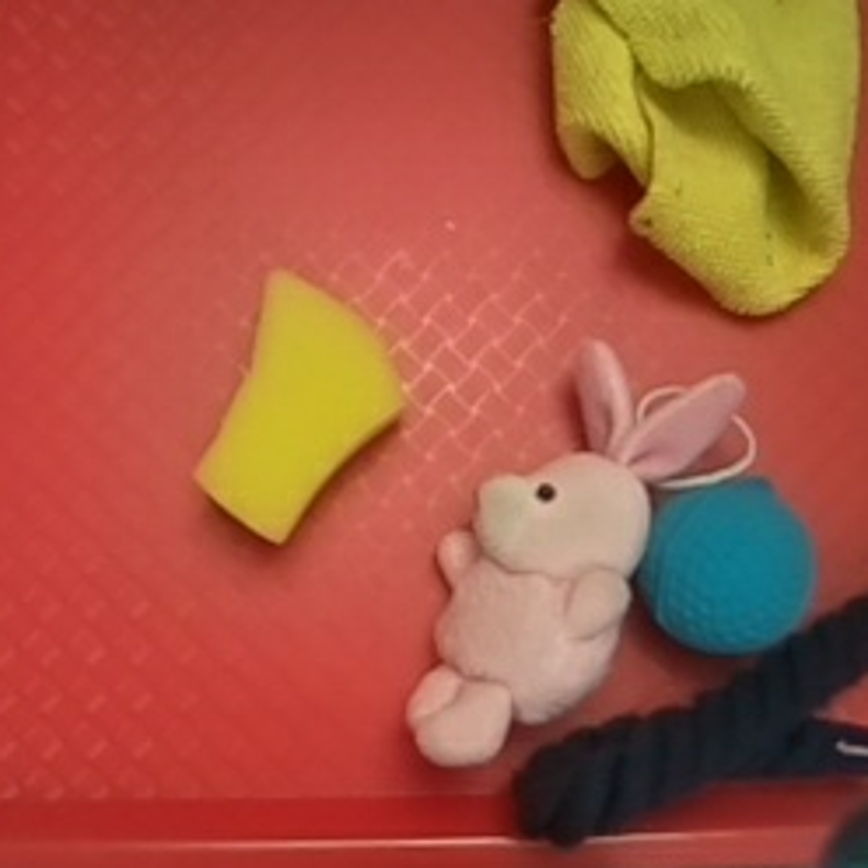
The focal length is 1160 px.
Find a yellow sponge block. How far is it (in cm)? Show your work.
Pixel: (288, 411)
Edge pixels: (245, 525), (351, 312)
Span in pixels = sqrt((351 - 245)**2 + (525 - 312)**2) = 238 px
Real span ~ 5.8 cm
Distance = focal length * real span / span in pixels = 1160 * 5.8 / 238 = 28.3 cm
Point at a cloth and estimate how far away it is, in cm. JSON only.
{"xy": [722, 110], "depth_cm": 28.6}
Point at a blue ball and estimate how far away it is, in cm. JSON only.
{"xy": [729, 565], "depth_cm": 27.0}
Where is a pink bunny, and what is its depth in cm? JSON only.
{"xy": [547, 565], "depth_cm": 27.0}
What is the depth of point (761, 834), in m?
0.27
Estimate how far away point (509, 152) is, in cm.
30.3
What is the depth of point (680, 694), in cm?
29.0
